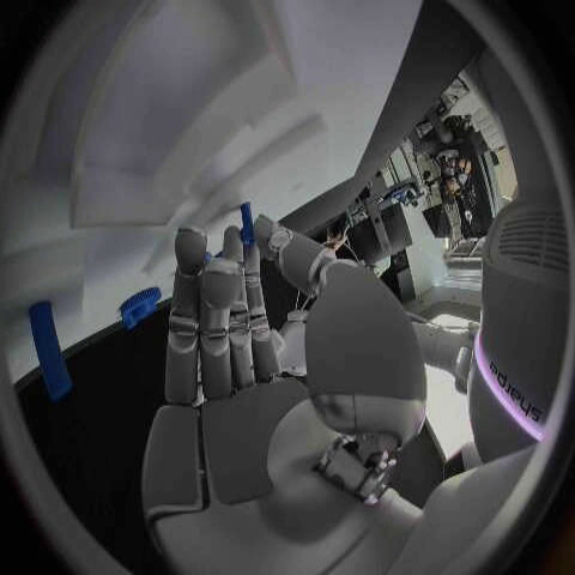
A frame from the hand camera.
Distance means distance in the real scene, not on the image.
Point (401,292) and point (415,250) are 76.8 cm apart.
From the lens, point (371,227) is about 115.2 cm away.
Looking at point (413,181) and point (411,291), the camera sits closer to point (413,181).
The z-distance from the camera to point (159,237) is 9.5 cm.
From the camera's viewpoint, the closer of point (273,180) and point (401,292) is point (273,180).
